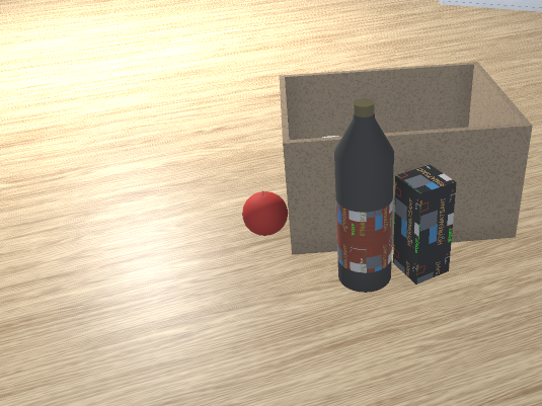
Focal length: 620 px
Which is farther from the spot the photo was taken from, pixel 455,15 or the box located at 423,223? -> pixel 455,15
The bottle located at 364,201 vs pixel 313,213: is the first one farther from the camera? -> nope
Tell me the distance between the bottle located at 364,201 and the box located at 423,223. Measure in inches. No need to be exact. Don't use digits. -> four inches
